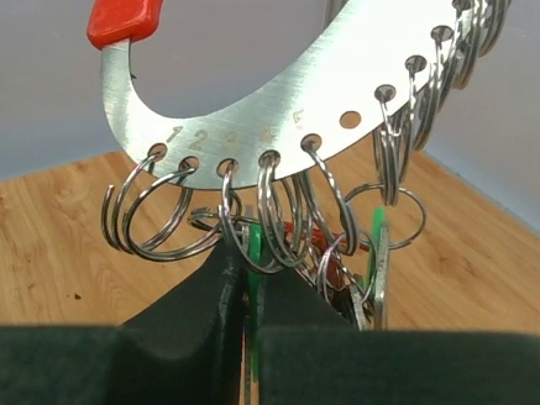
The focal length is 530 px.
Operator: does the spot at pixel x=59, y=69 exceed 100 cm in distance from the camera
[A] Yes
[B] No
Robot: [B]
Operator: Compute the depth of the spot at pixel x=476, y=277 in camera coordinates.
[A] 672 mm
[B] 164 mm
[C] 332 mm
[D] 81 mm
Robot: [A]
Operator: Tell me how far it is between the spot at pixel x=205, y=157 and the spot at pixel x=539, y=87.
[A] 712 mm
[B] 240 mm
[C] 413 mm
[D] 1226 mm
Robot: [A]
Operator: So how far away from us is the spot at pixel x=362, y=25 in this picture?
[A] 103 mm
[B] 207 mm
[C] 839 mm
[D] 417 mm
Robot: [A]
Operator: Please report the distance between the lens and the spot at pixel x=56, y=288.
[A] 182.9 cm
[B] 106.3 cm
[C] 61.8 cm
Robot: [C]
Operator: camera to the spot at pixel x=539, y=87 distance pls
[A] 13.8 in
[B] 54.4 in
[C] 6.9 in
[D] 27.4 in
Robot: [D]
